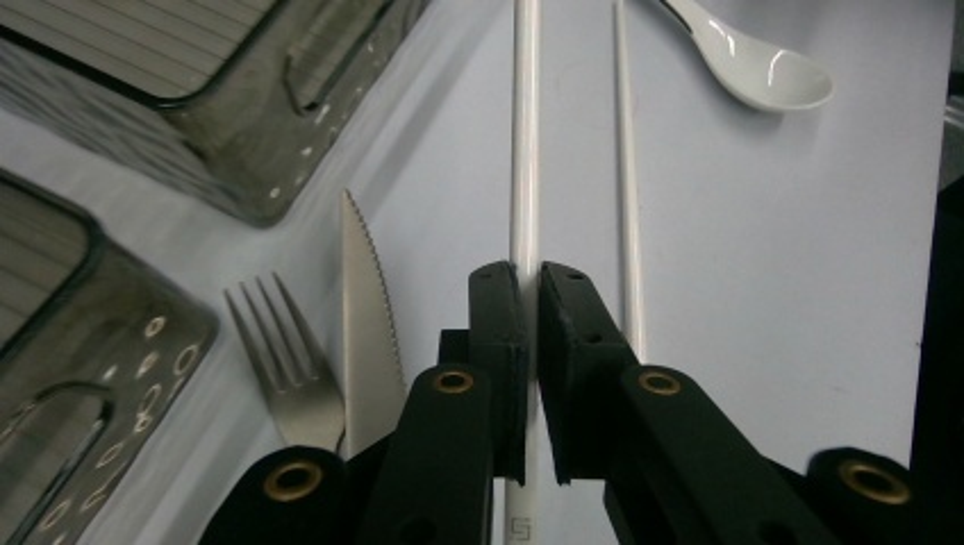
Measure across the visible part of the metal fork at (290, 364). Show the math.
True size ≈ 2.3 cm
Edges: (259, 378), (322, 352)
Size in pixels = √((322 − 259)² + (378 − 352)²) = 68 px
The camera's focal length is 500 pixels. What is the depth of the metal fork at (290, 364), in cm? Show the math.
Depth = focal length × true size ÷ size in pixels = 500 × 2.3 ÷ 68 = 16.9 cm
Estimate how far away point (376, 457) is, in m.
0.065
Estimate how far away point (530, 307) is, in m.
0.105
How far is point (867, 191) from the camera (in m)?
0.230
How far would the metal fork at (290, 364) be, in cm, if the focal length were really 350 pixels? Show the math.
Depth = focal length × true size ÷ size in pixels = 350 × 2.3 ÷ 68 = 11.8 cm
